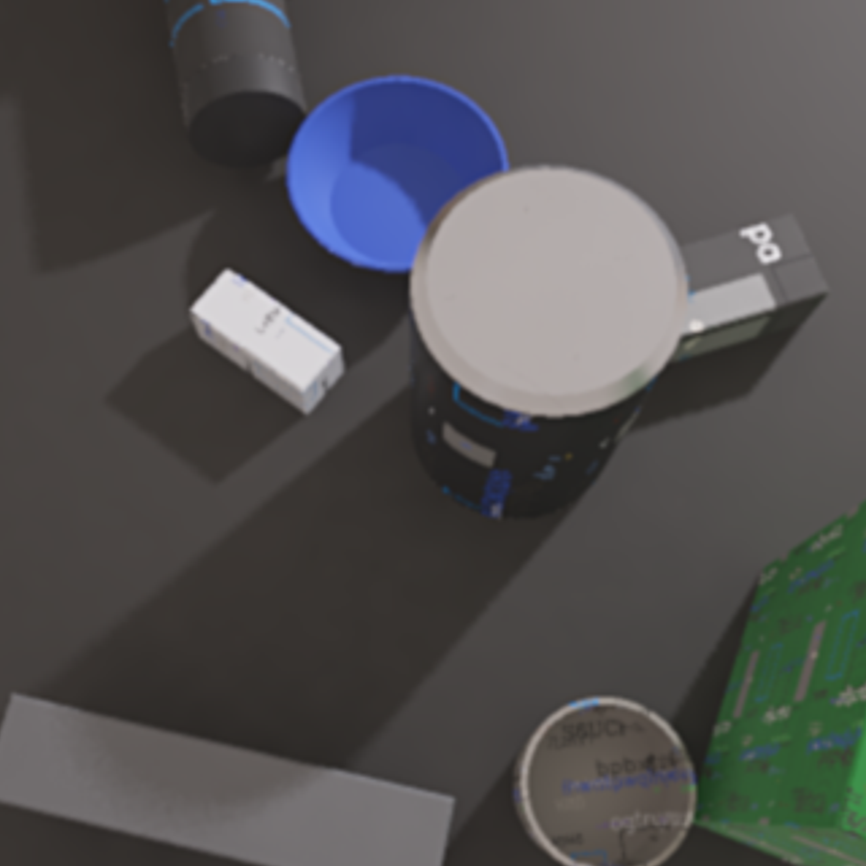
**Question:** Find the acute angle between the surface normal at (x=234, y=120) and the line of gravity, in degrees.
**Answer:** 90

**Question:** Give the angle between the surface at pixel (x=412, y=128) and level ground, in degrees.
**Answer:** 53

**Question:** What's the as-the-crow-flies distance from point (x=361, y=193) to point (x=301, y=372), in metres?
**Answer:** 0.085

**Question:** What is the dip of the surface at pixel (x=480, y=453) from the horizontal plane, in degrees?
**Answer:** 90

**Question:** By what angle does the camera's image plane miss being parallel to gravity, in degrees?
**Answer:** 70

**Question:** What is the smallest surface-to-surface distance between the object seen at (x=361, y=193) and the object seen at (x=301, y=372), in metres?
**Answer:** 0.027

